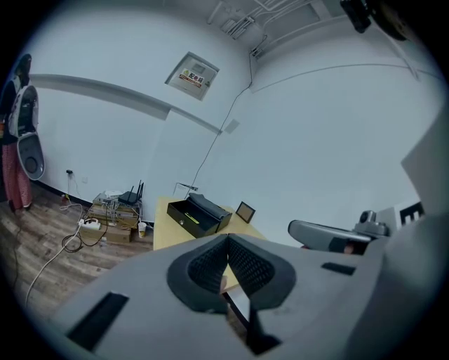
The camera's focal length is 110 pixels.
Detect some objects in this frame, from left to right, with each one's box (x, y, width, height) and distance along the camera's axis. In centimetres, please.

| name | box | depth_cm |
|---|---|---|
| white paper cup | [138, 222, 9, 16] | 92.0 |
| black box | [167, 198, 65, 40] | 51.8 |
| small picture frame | [236, 202, 19, 22] | 78.0 |

